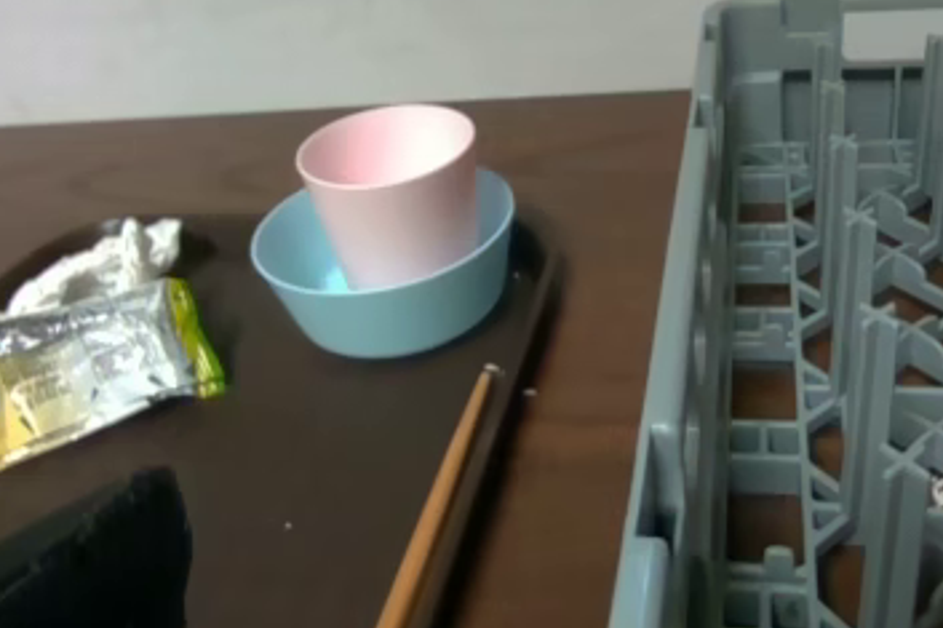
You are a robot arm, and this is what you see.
Query: Give the lateral move that would center the gripper on the pink cup at pixel (428, 212).
Result: 7.0 cm to the left.
Query: Tool tip moves 10 cm along its heading. Still short of the light blue bowl at pixel (380, 322) afterwards? Answer yes or no.
Result: Yes.
Query: What's the left-right separation from the fingertips to the light blue bowl at pixel (380, 322)?
Result: 9.1 cm to the left.
Query: How much more must the gripper move forward for its fingers to be level with the pink cup at pixel (428, 212)?
Result: 25.0 cm.
